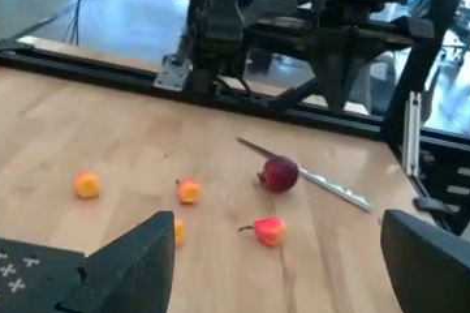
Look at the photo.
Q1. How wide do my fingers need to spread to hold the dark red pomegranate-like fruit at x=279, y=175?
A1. 1.7 inches or so.

